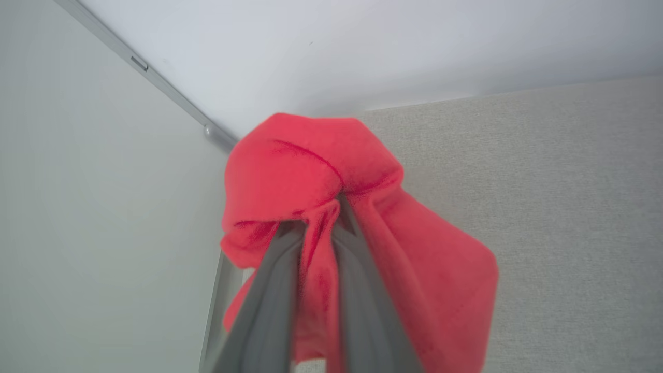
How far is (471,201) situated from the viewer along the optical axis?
1.045 ft

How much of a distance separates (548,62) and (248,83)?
0.614 m

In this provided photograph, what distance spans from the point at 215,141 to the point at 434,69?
576 mm

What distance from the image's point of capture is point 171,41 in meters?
0.473

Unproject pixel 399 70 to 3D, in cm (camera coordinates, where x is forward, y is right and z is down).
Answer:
(51.2, 13.8, -22.0)

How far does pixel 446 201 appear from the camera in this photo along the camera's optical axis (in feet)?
1.069

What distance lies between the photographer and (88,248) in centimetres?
37.7

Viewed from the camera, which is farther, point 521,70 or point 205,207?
point 205,207

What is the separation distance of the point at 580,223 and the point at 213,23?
0.613 meters

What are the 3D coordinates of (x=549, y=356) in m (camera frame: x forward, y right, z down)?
(0.238, 0.219, 0.179)

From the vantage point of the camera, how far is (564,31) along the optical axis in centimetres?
41.4

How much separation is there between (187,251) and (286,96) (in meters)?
0.426

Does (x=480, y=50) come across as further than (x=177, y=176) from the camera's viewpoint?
No

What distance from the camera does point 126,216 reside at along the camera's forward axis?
1.454 feet

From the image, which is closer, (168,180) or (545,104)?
(545,104)

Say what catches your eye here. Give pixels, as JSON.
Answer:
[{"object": "garment", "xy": [311, 165]}]

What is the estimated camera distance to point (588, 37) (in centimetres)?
41.6

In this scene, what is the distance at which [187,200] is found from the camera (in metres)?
0.585
